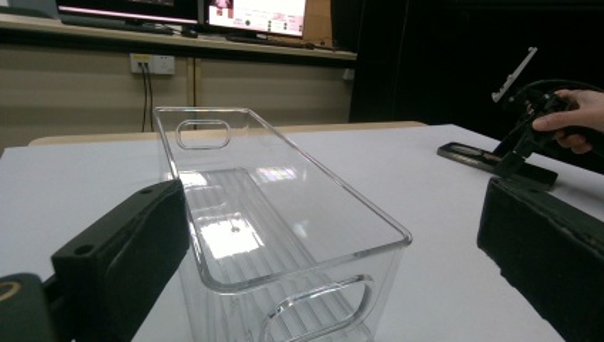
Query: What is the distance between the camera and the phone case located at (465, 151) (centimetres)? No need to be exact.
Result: about 51 centimetres
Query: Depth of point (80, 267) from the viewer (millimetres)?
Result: about 53 millimetres
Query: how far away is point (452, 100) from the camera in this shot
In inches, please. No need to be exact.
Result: about 57 inches
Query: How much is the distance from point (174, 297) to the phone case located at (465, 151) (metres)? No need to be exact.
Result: about 0.49 metres
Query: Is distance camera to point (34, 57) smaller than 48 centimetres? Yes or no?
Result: no
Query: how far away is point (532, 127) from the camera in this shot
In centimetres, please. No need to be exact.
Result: about 42 centimetres
